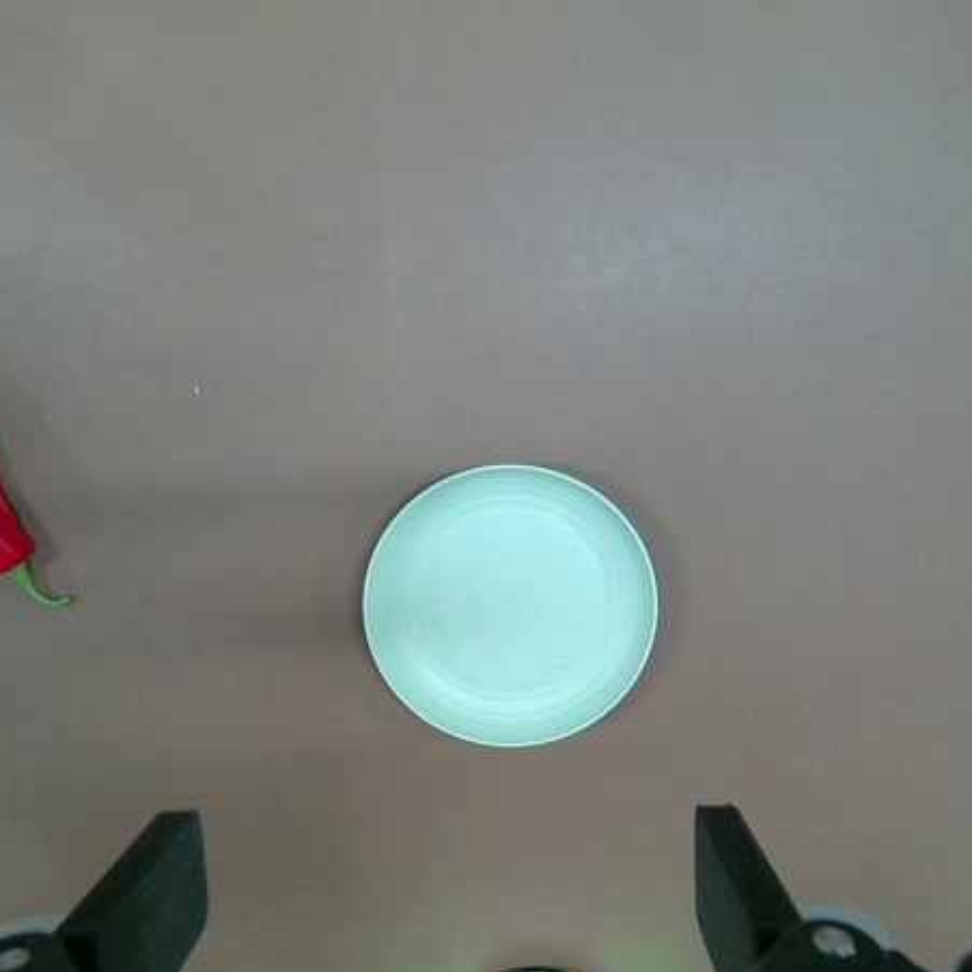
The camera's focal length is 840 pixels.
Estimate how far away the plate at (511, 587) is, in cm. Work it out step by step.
Real span ≈ 22.5 cm
Edges: (363, 606), (656, 606)
Span in pixels = 656 − 363 = 293 px
Depth = focal length × real span ÷ span in pixels = 840 × 22.5 ÷ 293 = 64.5 cm
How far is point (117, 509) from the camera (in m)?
0.655
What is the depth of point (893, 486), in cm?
63.8
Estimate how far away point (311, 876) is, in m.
0.720
